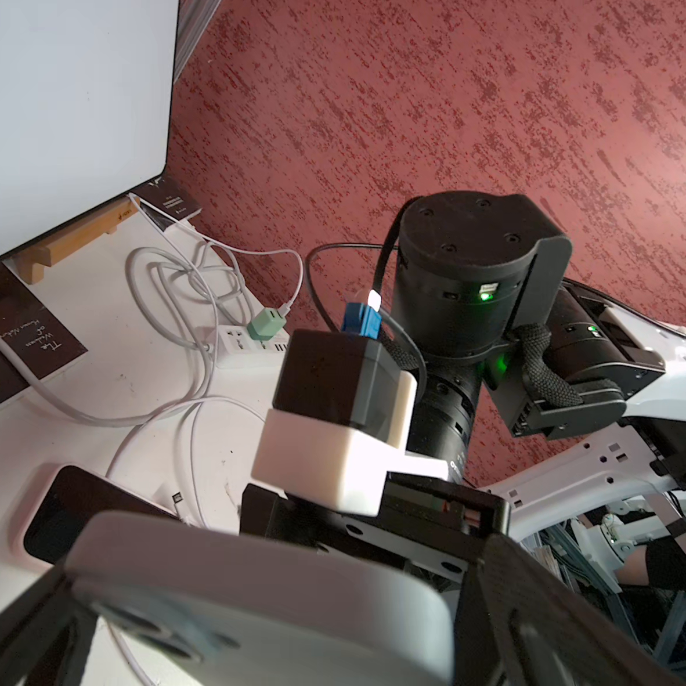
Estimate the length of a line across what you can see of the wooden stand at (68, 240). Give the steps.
Physical size ≈ 16.1 cm
Edges: (18, 274), (129, 200)
Size in the image = sqrt((129 - 18)^2 + (274 - 200)^2) = 133 px
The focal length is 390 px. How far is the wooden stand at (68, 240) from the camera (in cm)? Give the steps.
Depth = focal length * physical size / size in the image = 390 * 16.1 / 133 = 47.2 cm
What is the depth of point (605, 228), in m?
0.60
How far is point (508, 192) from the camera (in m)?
0.62
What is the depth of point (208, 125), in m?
0.72
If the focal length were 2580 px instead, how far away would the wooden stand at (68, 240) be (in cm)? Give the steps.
Depth = focal length * physical size / size in the image = 2580 * 16.1 / 133 = 312.3 cm
